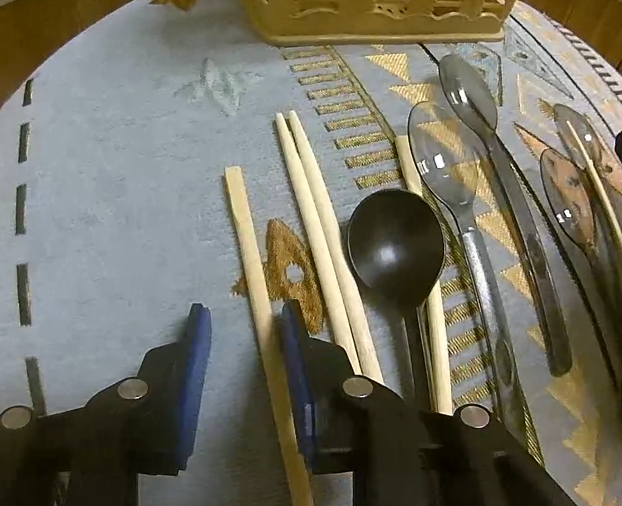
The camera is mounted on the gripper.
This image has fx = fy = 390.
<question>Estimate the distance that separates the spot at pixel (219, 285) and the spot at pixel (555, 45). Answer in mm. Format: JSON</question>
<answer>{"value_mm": 329}</answer>
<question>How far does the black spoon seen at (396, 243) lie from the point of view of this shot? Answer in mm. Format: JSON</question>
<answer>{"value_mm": 134}</answer>
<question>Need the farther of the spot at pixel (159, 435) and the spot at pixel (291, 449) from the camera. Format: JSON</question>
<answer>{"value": "spot at pixel (291, 449)"}</answer>
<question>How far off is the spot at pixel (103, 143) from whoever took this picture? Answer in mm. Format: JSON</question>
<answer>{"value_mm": 151}</answer>
